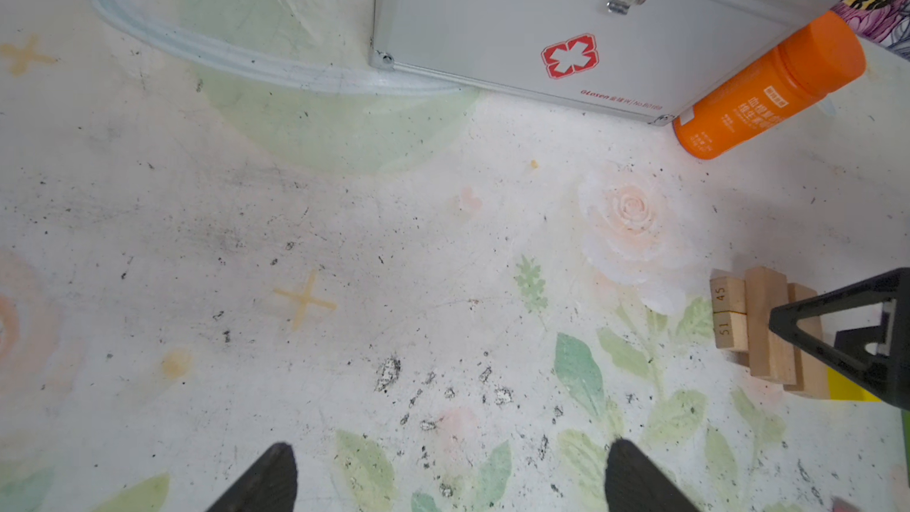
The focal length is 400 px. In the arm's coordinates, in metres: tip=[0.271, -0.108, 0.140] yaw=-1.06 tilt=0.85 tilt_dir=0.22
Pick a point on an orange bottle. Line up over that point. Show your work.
Orange bottle: at (815, 62)
Where the gripper would land: (375, 427)
Gap right in the image ≈ 0.253 m
Gap up in the image ≈ 0.200 m
Image right, in the arm's axes = (cos(yaw), sin(yaw)) = (cos(-1.06), sin(-1.06)) = (0.489, -0.872)
Image up, in the arm's axes = (-sin(yaw), cos(yaw)) = (0.872, 0.489)
Move = gap right × image right + gap up × image up = 0.253 × (0.489, -0.872) + 0.200 × (0.872, 0.489) = (0.298, -0.123) m
New position = tip + move = (0.271, -0.108) + (0.298, -0.123) = (0.569, -0.231) m
Length of the move = √(0.298² + (-0.123)²) = 0.322 m
Lined up before moving (within 0.02 m)? 0.322 ≥ 0.02, so no
